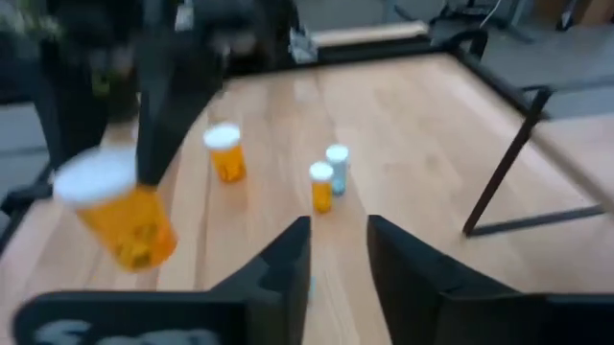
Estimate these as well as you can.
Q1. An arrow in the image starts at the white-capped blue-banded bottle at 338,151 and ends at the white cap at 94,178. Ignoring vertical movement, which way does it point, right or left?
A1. left

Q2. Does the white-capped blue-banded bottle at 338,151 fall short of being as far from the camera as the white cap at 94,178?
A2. no

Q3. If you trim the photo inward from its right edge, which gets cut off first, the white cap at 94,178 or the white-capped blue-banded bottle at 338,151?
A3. the white-capped blue-banded bottle

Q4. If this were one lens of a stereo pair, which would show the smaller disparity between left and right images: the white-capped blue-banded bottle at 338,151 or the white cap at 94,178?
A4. the white-capped blue-banded bottle

